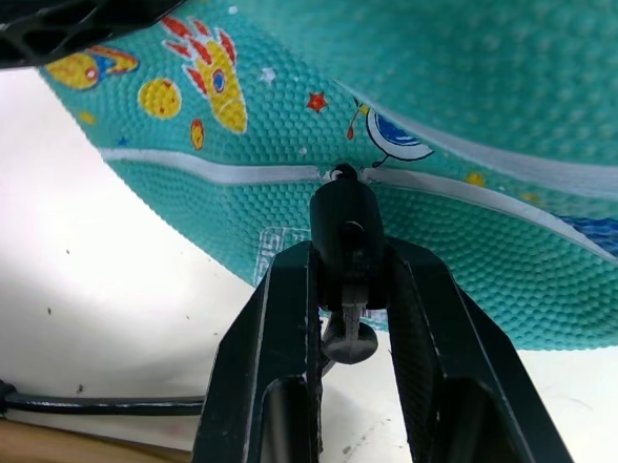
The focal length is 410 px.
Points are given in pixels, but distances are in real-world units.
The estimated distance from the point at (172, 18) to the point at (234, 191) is 4.8 cm.
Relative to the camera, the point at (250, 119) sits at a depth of 10.9 cm.
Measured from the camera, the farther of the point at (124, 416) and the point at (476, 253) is the point at (124, 416).
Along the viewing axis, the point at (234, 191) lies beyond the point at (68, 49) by 3.0 cm.
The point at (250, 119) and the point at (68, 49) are 4.4 cm apart.
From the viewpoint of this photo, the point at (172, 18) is 10.2 cm away.
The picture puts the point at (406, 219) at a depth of 10.9 cm.
